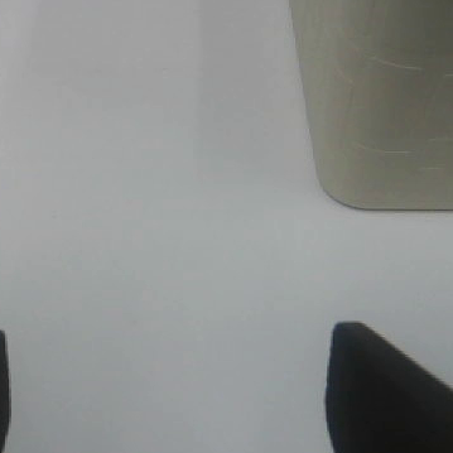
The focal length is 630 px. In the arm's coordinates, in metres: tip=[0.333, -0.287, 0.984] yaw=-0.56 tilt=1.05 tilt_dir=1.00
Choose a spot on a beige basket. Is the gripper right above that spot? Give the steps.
Beige basket: at (428, 77)
Where the gripper would land: below the image
Offset right in the image ≈ 0.143 m
Offset up in the image ≈ 0.207 m
Image right, in the arm's axes = (cos(yaw), sin(yaw)) = (cos(-0.56), sin(-0.56)) = (0.847, -0.531)
Image up, in the arm's axes = (-sin(yaw), cos(yaw)) = (0.531, 0.847)
Move = offset right × image right + offset up × image up = 0.143 × (0.847, -0.531) + 0.207 × (0.531, 0.847) = (0.231, 0.099) m
Target = tip + move = (0.333, -0.287) + (0.231, 0.099) = (0.564, -0.188) m
Distance to move = √(0.231² + 0.099²) = 0.251 m
Lined up (within 0.02 m)? 0.251 ≥ 0.02, so no
